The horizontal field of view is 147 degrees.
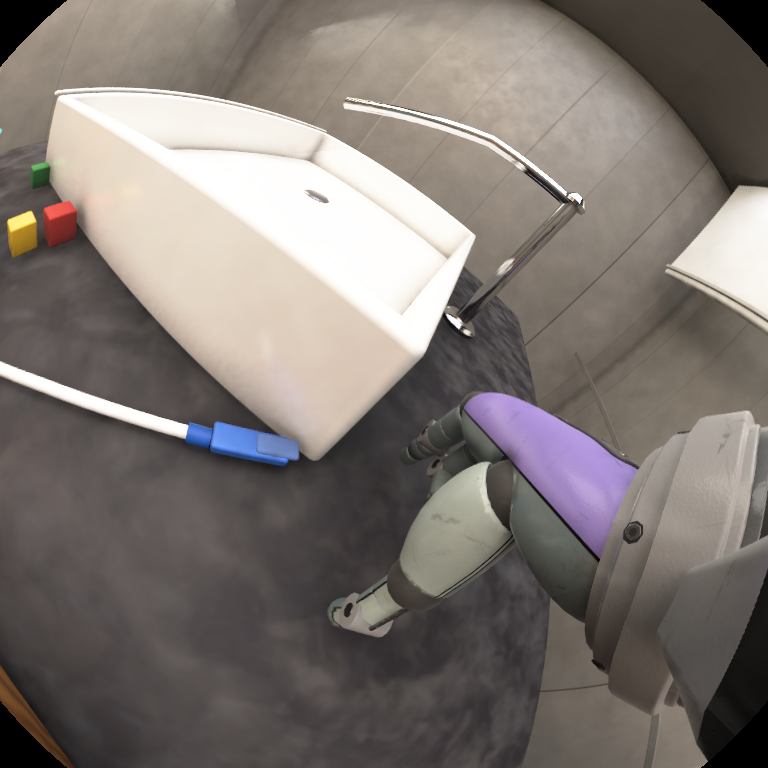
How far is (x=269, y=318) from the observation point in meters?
0.135

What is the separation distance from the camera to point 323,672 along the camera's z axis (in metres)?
0.103

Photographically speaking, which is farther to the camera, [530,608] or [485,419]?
[530,608]

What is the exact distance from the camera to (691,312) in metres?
0.987

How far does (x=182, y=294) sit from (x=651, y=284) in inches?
76.43

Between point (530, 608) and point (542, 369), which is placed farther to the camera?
point (542, 369)

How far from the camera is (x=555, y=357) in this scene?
1.566m

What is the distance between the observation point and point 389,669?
0.392ft

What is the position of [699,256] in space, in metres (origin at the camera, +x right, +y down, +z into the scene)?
(1.450, -0.586, 0.731)

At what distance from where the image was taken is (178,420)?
147 millimetres

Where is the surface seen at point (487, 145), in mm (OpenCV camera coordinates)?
(149, -344, 319)

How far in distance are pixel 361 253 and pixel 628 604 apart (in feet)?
1.473

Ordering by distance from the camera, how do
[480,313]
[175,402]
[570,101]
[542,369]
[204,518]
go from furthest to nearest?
[542,369], [570,101], [480,313], [175,402], [204,518]

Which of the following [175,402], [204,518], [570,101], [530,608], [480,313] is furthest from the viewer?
[570,101]

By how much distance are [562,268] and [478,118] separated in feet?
2.938

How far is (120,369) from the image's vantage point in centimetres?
13.6

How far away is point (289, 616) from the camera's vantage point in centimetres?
11.7

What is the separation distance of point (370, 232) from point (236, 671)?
59.0 centimetres

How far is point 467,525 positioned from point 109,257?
294 millimetres

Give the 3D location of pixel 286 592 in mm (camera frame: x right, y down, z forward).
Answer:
(-51, 110, 126)

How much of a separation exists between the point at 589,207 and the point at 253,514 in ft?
5.709

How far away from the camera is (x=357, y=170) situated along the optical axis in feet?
2.175

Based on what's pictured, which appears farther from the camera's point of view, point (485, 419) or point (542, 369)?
point (542, 369)
